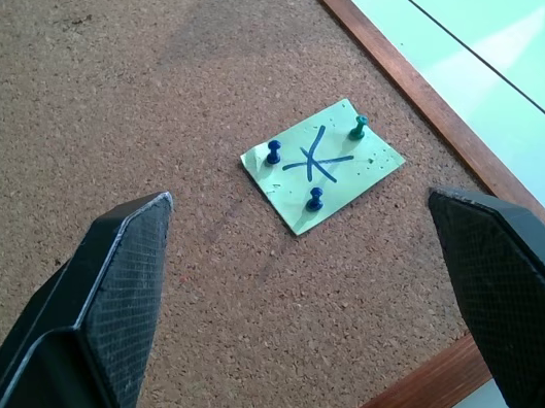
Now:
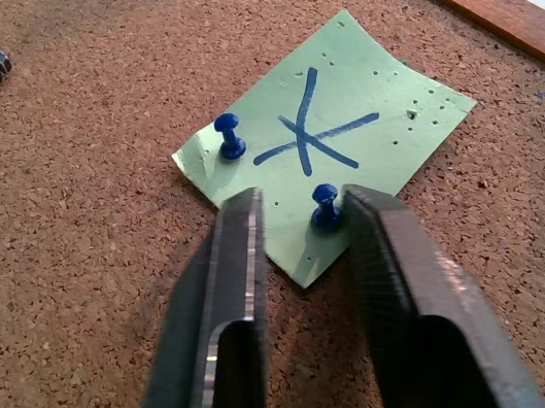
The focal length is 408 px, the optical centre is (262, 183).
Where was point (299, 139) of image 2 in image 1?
[308, 161]
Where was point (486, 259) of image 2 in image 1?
[387, 241]
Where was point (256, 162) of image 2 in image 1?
[283, 168]
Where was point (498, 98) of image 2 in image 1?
[419, 162]
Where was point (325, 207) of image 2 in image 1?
[315, 198]
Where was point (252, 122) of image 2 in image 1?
[285, 146]
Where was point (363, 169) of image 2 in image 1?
[338, 184]
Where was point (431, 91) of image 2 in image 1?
[384, 150]
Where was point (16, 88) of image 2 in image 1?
[152, 92]
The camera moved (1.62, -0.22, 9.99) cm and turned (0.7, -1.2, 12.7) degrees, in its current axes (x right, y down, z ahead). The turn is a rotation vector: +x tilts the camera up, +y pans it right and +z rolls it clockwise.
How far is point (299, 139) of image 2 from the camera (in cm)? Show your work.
Match in image 1: (308, 161)
Lens distortion: small
With the camera's turn undone = (308, 161) rotated by (-0.7, 1.2, -12.7) degrees = (311, 155)
Shift in y = 155 − 139 = 16 px
Pixels from centre = 155 − 183 = -28 px
Depth = (focal length × move down − pixels from centre × move ahead) ÷ shift = (408 × (-0.22) − (-28) × 9.99) ÷ 16 = (-89.76 − (-279.72)) ÷ 16 = 189.96 ÷ 16 = 11.9 cm
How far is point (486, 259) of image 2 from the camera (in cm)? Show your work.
Match in image 1: (387, 241)
Lens distortion: small
With the camera's turn undone = (387, 241) rotated by (-0.7, 1.2, -12.7) degrees = (407, 216)
Shift in x = 407 − 486 = -79 px
Pixels from centre = 407 − 262 = 145 px
Depth = (focal length × move right − pixels from centre × move ahead) ÷ shift = (408 × 1.62 − 145 × 9.99) ÷ (-79) = (660.96 − 1448.55) ÷ (-79) = -787.59 ÷ (-79) = 10.0 cm
